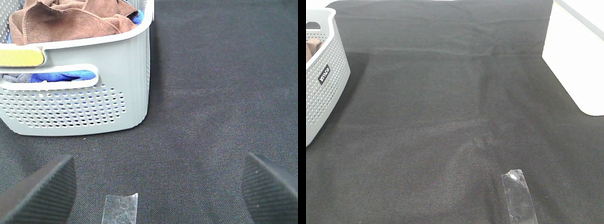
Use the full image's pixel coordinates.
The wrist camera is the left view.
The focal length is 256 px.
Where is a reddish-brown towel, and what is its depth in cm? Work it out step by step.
Location: (77, 14)
Edge pixels: (8, 20), (132, 6)
Span in the image = sqrt((132 - 8)^2 + (20 - 6)^2) = 125 px
True span ≈ 23.8 cm
Distance from the camera = focal length * true span / span in the image = 256 * 23.8 / 125 = 48.7 cm
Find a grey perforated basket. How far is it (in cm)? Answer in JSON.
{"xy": [113, 95], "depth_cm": 35.4}
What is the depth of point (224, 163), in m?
0.393
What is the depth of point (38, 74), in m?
0.334
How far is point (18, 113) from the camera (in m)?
0.368
